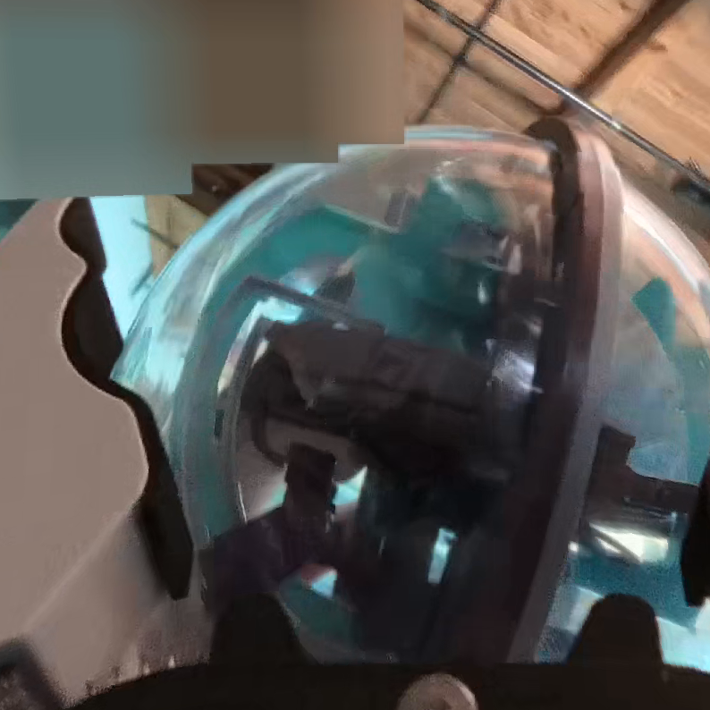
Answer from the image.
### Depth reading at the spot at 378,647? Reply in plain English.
Relative to the camera, the spot at 378,647 sits at a depth of 11.2 centimeters.

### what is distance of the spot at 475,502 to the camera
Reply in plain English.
Seen from the camera, the spot at 475,502 lies at a depth of 11.0 centimeters.

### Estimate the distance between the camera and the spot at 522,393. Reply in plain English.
The spot at 522,393 is at a depth of 11.0 centimeters.

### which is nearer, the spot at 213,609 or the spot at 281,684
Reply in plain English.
Looking at the spot at 213,609 and the spot at 281,684, the camera sits closer to the spot at 281,684.

